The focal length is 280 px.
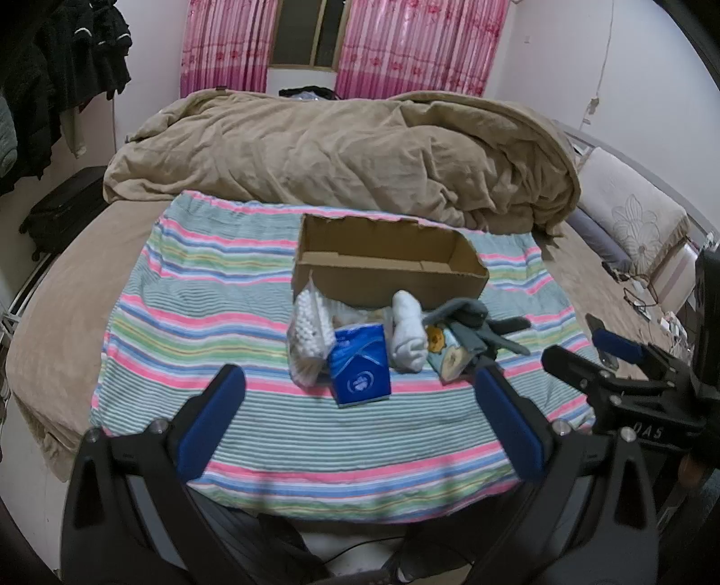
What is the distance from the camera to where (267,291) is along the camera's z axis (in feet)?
1.158

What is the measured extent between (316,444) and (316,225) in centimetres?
29.9

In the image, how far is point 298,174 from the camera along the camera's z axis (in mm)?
512

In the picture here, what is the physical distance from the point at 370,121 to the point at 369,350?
2.012 feet

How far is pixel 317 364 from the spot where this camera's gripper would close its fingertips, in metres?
0.117

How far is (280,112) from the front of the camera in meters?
0.630

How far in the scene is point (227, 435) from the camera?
213mm

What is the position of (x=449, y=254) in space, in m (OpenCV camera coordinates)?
(0.156, -0.062, 0.452)

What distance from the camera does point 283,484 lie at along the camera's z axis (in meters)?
0.201

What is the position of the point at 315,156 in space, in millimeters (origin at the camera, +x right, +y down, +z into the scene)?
(-88, -279, 520)

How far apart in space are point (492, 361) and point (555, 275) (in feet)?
1.786

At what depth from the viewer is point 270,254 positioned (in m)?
0.419

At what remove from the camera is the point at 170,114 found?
0.484m

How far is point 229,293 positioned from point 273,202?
0.890 feet

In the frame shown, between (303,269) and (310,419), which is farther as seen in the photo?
(303,269)

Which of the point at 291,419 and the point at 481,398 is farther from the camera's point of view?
the point at 291,419

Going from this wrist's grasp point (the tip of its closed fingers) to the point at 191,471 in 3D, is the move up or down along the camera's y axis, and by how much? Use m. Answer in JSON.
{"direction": "down", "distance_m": 0.022}

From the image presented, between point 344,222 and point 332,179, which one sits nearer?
point 344,222

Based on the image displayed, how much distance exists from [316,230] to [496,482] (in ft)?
1.420

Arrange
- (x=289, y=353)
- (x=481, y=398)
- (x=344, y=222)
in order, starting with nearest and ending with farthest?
1. (x=481, y=398)
2. (x=289, y=353)
3. (x=344, y=222)

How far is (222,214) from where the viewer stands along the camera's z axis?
0.434m

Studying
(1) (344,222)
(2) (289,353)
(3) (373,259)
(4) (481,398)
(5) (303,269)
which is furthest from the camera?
(3) (373,259)

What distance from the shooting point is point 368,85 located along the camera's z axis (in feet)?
7.022

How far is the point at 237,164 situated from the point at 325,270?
1.222 feet

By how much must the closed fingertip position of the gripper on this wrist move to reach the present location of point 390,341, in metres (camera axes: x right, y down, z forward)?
(0.036, 0.020, 0.171)

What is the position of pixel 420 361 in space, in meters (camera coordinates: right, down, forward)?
(0.066, 0.074, 0.283)

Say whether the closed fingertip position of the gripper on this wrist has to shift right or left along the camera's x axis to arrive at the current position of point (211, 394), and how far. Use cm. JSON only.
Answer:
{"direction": "left", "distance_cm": 5.4}
